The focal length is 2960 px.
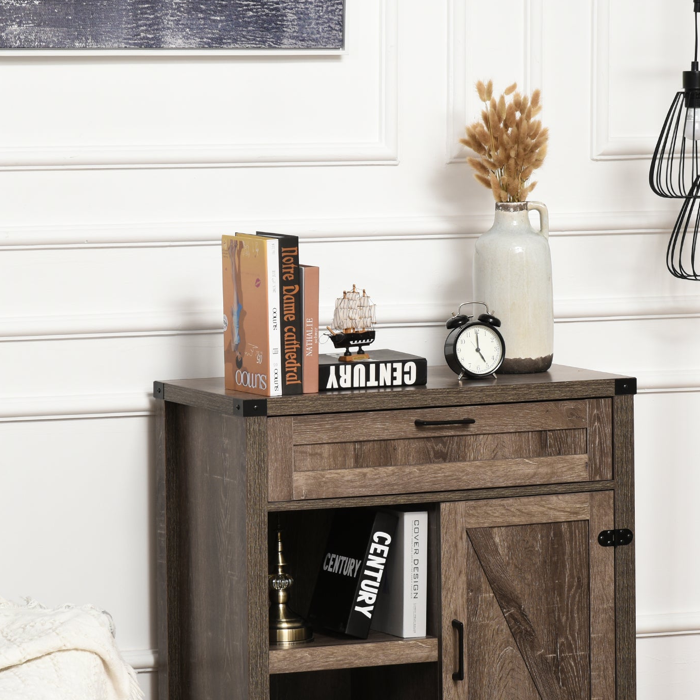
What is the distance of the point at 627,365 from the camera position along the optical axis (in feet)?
20.5

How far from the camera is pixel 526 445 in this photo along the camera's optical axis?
5369 mm

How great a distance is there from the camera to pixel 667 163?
6203 mm

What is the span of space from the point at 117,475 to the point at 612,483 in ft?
3.23

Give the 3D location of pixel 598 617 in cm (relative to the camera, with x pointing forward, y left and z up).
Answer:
(547, -46, -49)

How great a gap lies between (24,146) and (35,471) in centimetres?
62

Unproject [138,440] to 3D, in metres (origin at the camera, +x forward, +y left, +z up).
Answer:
(5.79, 0.41, -0.18)

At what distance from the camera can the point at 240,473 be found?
16.7ft

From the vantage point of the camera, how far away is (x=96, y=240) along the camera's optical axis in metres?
5.70

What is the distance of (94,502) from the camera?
576 cm

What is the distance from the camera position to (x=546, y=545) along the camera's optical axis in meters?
5.41

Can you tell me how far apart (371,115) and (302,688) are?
1.16m

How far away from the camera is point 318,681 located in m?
5.94

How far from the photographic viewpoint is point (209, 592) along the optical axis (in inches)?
214

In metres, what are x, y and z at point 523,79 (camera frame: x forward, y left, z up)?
(6.08, -0.36, 0.55)

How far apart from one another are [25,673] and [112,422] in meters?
1.40

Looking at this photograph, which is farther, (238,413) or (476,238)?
(476,238)

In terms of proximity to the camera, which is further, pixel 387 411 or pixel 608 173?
pixel 608 173

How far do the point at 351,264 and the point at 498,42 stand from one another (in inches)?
21.7

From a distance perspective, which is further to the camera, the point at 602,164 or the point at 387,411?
the point at 602,164

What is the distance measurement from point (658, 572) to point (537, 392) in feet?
3.59
